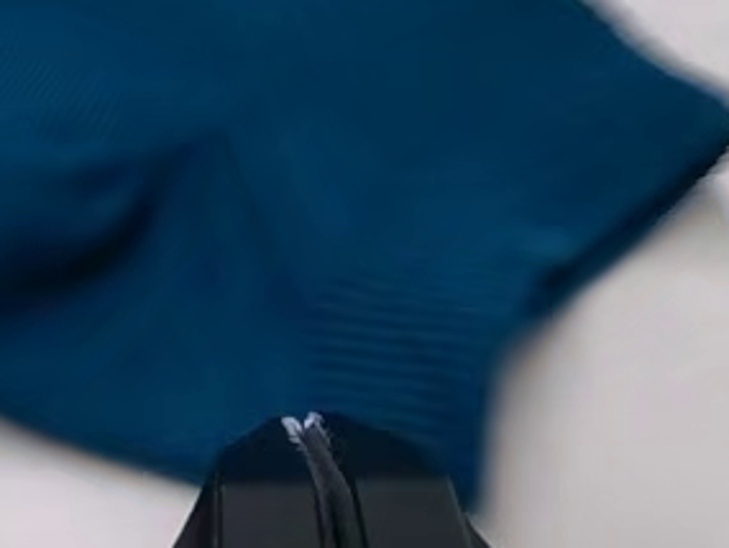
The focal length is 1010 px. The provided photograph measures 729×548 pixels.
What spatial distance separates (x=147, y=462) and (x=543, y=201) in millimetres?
55

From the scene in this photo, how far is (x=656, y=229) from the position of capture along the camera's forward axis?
0.12 metres

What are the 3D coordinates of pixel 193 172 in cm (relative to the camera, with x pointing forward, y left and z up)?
(12.5, 2.2, 1.3)

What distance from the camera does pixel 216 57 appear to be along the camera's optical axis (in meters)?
0.13

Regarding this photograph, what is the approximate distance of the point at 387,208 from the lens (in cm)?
12.1

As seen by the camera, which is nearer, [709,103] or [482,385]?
[482,385]

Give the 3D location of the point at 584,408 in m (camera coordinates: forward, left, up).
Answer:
(0.110, -0.023, -0.014)

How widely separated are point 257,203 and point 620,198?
0.140ft

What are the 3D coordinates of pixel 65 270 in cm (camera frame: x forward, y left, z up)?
(11.5, 3.5, 0.0)

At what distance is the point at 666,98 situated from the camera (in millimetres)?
129

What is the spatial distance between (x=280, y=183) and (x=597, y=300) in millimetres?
40

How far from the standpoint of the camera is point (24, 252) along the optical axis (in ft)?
0.37

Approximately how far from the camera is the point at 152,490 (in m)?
0.10

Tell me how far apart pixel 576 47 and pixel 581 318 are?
0.04 meters

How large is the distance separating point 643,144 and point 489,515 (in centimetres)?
5.0

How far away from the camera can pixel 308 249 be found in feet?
0.39

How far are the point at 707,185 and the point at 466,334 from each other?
0.120ft

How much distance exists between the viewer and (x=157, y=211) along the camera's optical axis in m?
0.12

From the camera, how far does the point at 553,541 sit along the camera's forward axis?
0.332ft
